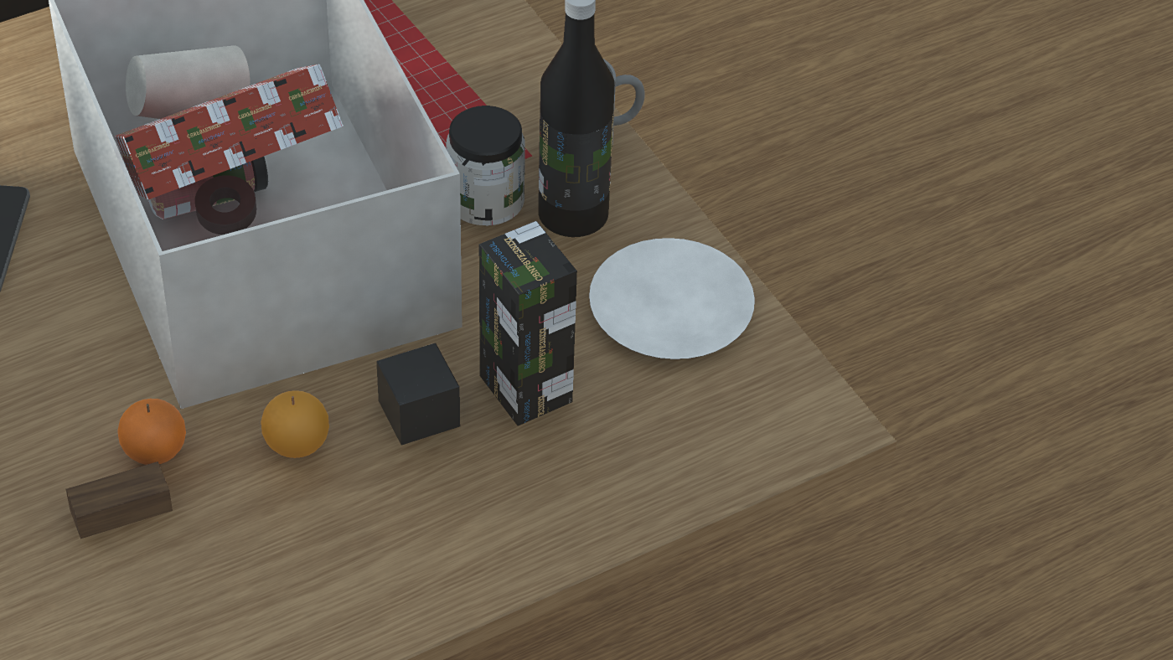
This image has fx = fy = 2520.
Question: distance camera the cube at (418,394)
A: 2.45 m B: 4.72 m C: 1.27 m D: 9.08 m
Answer: A: 2.45 m

Question: Estimate the true distance between the cup at (183,79) and the box at (527,322).
A: 4.41 m B: 1.00 m C: 0.48 m D: 2.10 m
Answer: C: 0.48 m

Question: Depth reading at the cup at (183,79)?
A: 2.60 m B: 6.44 m C: 4.09 m
Answer: A: 2.60 m

Question: In three-dimensional space, how far apart are the cube at (418,394) and the bottle at (576,130)?
A: 0.33 m B: 0.46 m
Answer: A: 0.33 m

